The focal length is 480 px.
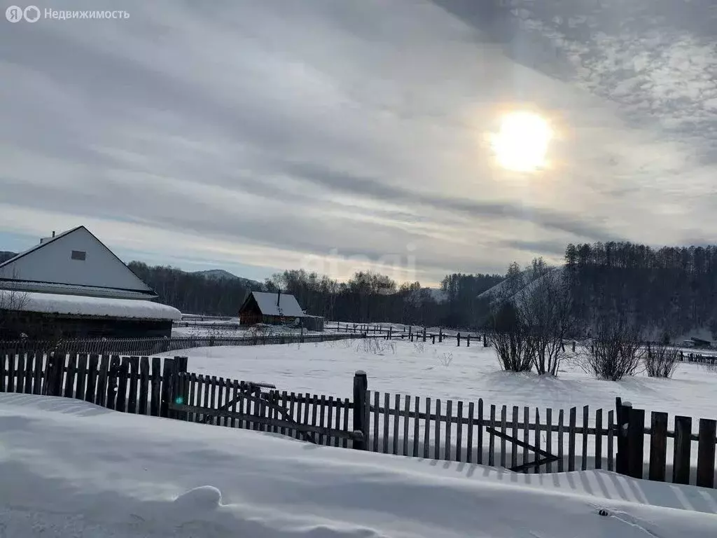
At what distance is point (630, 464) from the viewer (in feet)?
21.5

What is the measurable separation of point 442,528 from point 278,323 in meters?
64.1

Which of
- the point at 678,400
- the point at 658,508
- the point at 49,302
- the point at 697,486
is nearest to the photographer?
the point at 658,508

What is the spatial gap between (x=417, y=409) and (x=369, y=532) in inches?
130

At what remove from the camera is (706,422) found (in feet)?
20.3

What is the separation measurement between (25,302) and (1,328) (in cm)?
487

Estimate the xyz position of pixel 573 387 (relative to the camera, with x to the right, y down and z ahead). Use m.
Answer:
(7.10, 3.91, 16.03)

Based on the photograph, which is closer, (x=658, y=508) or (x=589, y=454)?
(x=658, y=508)

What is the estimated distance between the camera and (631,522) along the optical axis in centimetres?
455

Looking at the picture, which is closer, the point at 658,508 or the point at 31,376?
the point at 658,508

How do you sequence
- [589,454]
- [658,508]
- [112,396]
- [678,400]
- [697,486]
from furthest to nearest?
[678,400], [112,396], [589,454], [697,486], [658,508]

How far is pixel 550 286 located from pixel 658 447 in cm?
2026

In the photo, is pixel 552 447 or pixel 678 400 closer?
pixel 552 447

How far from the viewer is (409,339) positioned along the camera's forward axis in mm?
46750

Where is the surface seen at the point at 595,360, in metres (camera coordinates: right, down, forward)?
(9.95, 3.84, 20.33)

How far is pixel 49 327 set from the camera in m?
22.5

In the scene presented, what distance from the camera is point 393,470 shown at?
5547mm

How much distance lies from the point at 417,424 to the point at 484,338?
3409 centimetres

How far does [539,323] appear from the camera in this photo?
20.3 m

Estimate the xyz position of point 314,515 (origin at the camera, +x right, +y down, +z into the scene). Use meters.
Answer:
(-0.42, 2.31, 4.54)

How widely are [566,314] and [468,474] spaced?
16.6 meters

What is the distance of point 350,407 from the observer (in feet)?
26.2

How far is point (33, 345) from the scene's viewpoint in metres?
13.4
